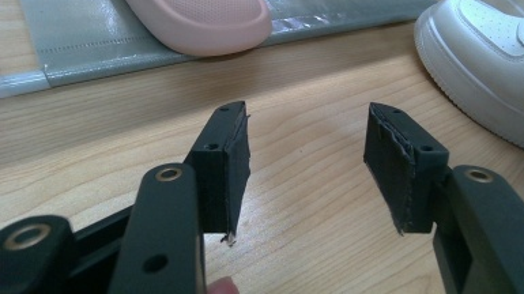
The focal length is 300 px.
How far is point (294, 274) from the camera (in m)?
0.153
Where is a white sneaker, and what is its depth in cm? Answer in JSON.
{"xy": [500, 57], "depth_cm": 24.3}
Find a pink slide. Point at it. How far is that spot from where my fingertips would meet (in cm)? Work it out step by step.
Where the fingertips would meet: at (301, 117), depth ≈ 10.8 cm
Pink slide: at (199, 4), depth ≈ 19.2 cm
Ahead = object depth - fingertip depth = 19.2 - 10.8 = 8.4 cm
Right of the fingertips ≈ -6.3 cm
Down from the fingertips ≈ -7.8 cm
Distance = sqrt(ahead^2 + right^2 + down^2) = sqrt(8.4^2 + (-6.3)^2 + (-7.8)^2) = 13.1 cm
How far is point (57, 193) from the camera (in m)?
0.143
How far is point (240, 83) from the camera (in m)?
0.215
